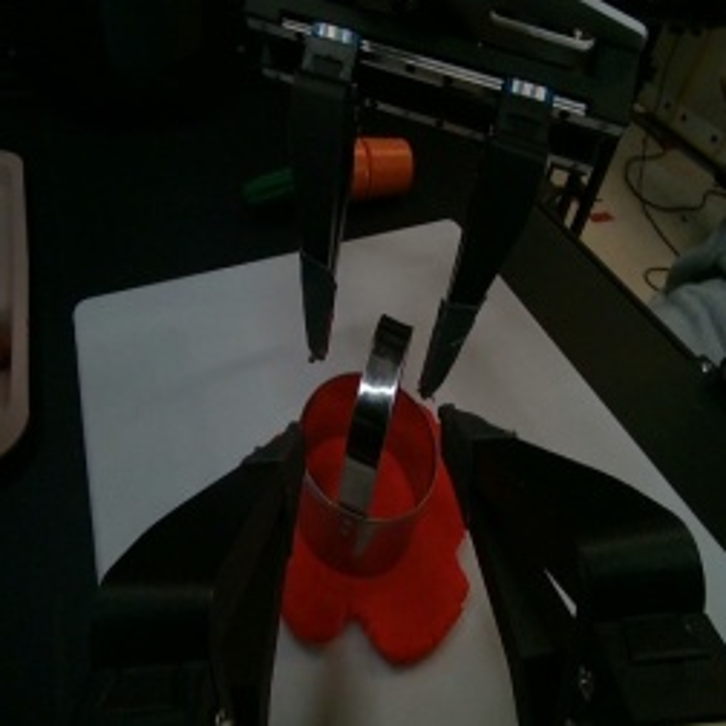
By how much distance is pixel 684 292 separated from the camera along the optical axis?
1.934 feet

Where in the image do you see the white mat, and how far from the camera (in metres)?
(168,381), 0.228 metres

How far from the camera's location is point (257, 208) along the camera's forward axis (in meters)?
0.328

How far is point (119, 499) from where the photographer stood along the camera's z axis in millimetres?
191

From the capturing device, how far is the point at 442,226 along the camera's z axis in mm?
350

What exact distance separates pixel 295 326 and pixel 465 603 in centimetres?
14.5

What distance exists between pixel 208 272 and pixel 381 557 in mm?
178

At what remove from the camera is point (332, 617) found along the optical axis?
0.172 meters

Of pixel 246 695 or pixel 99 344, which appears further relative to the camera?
pixel 99 344

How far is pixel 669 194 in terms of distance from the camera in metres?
1.815

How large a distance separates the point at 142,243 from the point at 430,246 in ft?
0.644

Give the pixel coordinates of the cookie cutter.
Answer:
[370,468]

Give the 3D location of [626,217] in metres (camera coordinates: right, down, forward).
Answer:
(0.967, -0.401, 1.642)

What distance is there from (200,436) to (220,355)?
0.041 m

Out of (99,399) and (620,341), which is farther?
(620,341)

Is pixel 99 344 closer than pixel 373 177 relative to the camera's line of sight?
Yes

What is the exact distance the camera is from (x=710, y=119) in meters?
1.841

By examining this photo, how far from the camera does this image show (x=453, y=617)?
17.9cm

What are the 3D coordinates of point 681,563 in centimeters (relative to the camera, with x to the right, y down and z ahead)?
(5.1, 2.4, 7.2)
